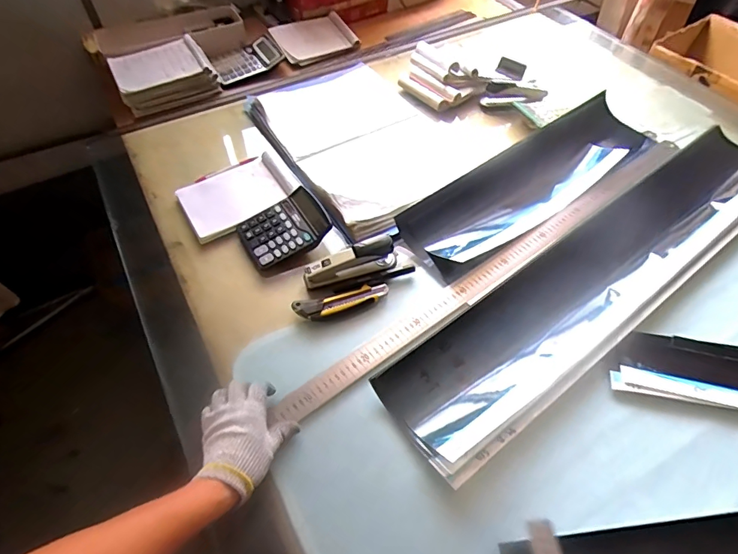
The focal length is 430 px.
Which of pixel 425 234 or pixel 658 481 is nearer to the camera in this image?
pixel 658 481

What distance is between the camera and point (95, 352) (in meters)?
1.265

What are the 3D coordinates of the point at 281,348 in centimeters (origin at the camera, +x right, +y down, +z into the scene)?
(-12.8, 10.3, 61.5)

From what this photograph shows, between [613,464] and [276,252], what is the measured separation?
567 millimetres

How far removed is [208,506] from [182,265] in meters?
0.409

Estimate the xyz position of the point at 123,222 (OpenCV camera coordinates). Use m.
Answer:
(-0.539, -0.119, 0.917)

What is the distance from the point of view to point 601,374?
24.24 inches

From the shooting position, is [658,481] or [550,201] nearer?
[658,481]

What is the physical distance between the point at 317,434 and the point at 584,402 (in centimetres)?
36.8

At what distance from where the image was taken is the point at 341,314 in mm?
652

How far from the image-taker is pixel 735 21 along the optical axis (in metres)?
1.763

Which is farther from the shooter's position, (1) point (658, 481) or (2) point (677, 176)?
(2) point (677, 176)

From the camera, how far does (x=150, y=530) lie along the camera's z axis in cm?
38.1

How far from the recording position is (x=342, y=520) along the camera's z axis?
19.71 inches

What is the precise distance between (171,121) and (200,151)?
0.081 metres

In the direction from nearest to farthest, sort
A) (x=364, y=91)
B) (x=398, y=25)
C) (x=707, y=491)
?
(x=707, y=491)
(x=364, y=91)
(x=398, y=25)

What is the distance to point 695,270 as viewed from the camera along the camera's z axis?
0.724m

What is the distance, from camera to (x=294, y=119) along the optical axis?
0.932 m

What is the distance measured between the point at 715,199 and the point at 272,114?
2.842 ft

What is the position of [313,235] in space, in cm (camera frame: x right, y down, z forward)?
(-9.5, -7.0, 71.3)

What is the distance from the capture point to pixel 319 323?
641 mm

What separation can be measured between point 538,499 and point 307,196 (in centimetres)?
56.6

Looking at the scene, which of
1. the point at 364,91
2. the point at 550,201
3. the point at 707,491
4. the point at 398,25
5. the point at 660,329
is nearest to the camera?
the point at 707,491
